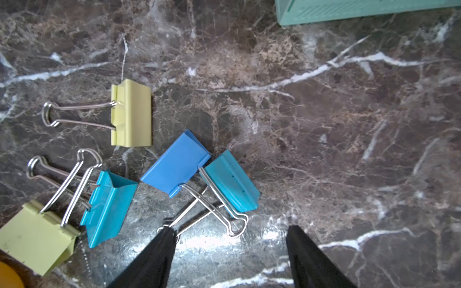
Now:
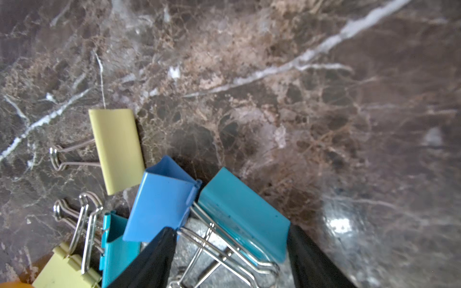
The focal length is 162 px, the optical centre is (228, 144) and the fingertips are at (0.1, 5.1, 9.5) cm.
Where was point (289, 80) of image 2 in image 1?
[264, 95]
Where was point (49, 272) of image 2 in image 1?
[15, 227]
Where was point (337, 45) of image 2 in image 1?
[288, 84]
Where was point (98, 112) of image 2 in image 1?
[131, 83]
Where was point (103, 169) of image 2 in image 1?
[127, 127]
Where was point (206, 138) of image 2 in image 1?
[207, 120]
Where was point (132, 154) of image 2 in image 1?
[147, 122]
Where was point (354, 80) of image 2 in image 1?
[294, 103]
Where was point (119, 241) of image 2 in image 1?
[116, 197]
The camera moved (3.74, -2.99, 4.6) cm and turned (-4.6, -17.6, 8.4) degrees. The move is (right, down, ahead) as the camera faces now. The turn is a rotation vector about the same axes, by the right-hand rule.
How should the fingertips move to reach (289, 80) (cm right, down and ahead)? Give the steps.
In image 1: (264, 95)
Lens distortion: small
Corrected for the turn = (264, 95) rotated by (4.6, 17.6, -8.4) degrees = (314, 64)
Parallax in x = 314 - 289 = 25 px
Pixels from centre = 314 - 228 = 86 px
Depth = (focal length · move right - pixels from centre · move ahead) / parallax = (162 · 3.74 - 86 · 4.6) / 25 = (605.88 - 395.6) / 25 = 210.28 / 25 = 8.4 cm
Right of the camera ≈ 3.2 cm
Down from the camera ≈ -3.1 cm
From the fingertips = (right, down, depth) - fingertips = (3.2, -3.1, 8.4) - (0.1, 5.1, 9.5) = (3.1, -8.2, -1.1) cm
Between the fingers? no
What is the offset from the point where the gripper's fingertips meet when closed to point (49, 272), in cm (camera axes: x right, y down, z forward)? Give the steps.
In image 1: (15, 227)
Lens distortion: small
Corrected for the turn = (15, 227) rotated by (4.6, 17.6, -8.4) degrees = (127, 212)
Parallax in x = 127 - 49 = 78 px
Pixels from centre = 127 - 228 = -101 px
Depth = (focal length · move right - pixels from centre · move ahead) / parallax = (162 · 3.74 - (-101) · 4.6) / 78 = (605.88 - (-464.6)) / 78 = 1070.48 / 78 = 13.7 cm
Right of the camera ≈ -15.2 cm
Down from the camera ≈ 10.1 cm
From the fingertips = (right, down, depth) - fingertips = (-15.2, 10.1, 13.7) - (0.1, 5.1, 9.5) = (-15.3, 5.0, 4.2) cm
Between the fingers? no
